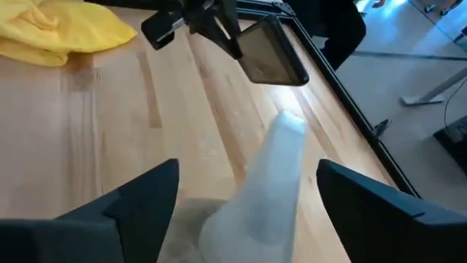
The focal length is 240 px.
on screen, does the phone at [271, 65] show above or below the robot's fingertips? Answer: above
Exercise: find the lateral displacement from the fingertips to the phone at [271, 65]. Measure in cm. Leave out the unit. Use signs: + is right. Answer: 3.4
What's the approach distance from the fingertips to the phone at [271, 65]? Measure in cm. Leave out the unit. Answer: 17.9
